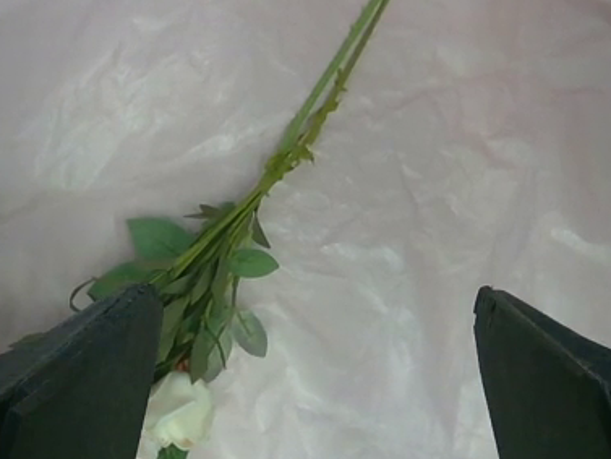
**Question:** Is it point (112, 412) or point (232, 90) that's closer to the camera? Use a full sentence.
**Answer:** Between point (112, 412) and point (232, 90), the one more in the foreground is point (112, 412).

**Question:** How far off is point (266, 81) from point (336, 377)? A rough figure will do. Use a full sentence.
**Answer:** distance from point (336, 377) to point (266, 81) is roughly 200 mm

**Question:** Compute the norm of the vector from point (232, 90) to point (376, 321). A rough figure will do. Use a full sentence.
**Answer:** The direct distance between point (232, 90) and point (376, 321) works out to 180 mm.

**Question:** Estimate the distance between the camera and point (376, 321). A rough figure will do. Use a full sentence.
**Answer:** Point (376, 321) lies at roughly 424 mm from the camera.

**Question:** Point (200, 59) — depth? A rough figure will do. Use a full sentence.
**Answer:** From the viewpoint of this photo, point (200, 59) is 416 mm away.

**Question:** Range to point (336, 377)? A rough figure will do. Use a full sentence.
**Answer:** In this image, the depth of point (336, 377) is roughly 414 mm.

